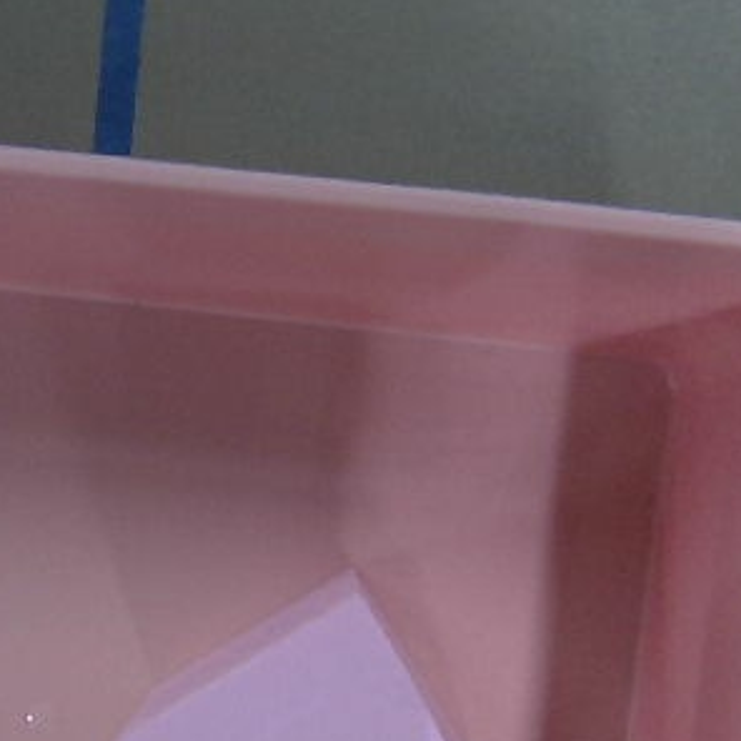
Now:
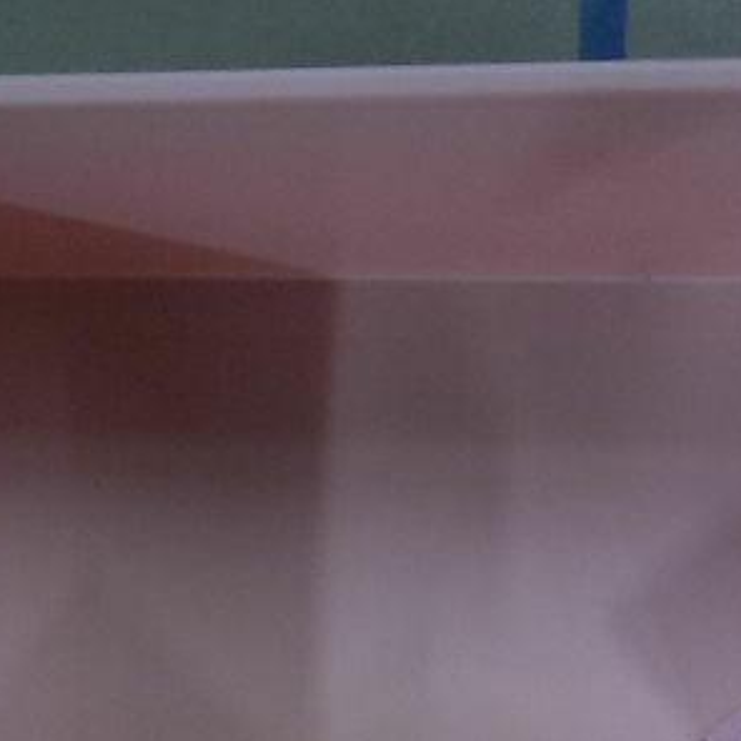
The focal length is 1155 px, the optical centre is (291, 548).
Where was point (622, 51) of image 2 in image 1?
[131, 111]
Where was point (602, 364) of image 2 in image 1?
[96, 371]
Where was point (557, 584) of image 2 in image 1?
[49, 552]
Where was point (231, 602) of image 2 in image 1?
out of view
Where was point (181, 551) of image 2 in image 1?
out of view
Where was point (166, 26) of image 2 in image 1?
out of view
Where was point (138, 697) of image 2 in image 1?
out of view
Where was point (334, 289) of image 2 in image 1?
out of view
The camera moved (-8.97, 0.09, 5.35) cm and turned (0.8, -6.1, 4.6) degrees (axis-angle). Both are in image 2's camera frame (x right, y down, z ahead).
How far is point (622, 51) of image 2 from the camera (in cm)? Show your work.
Same point in image 1: (131, 111)
Lens distortion: small
With the camera's turn undone = (131, 111) rotated by (-0.8, 6.1, -4.6) degrees = (222, 143)
Shift in x = 222 − 622 = -400 px
Pixels from centre = 222 − 291 = -69 px
Depth = (focal length × move right − pixels from centre × move ahead) ÷ shift = (1155 × (-8.97) − (-69) × 5.35) ÷ (-400) = (-10360.35 − (-369.15)) ÷ (-400) = -9991.2 ÷ (-400) = 25.0 cm
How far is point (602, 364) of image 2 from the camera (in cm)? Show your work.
Same point in image 1: (96, 371)
Lens distortion: small
With the camera's turn undone = (96, 371) rotated by (-0.8, 6.1, -4.6) degrees = (208, 401)
Shift in x = 208 − 602 = -394 px
Pixels from centre = 208 − 291 = -83 px
Depth = (focal length × move right − pixels from centre × move ahead) ÷ shift = (1155 × (-8.97) − (-83) × 5.35) ÷ (-394) = (-10360.35 − (-444.05)) ÷ (-394) = -9916.3 ÷ (-394) = 25.2 cm
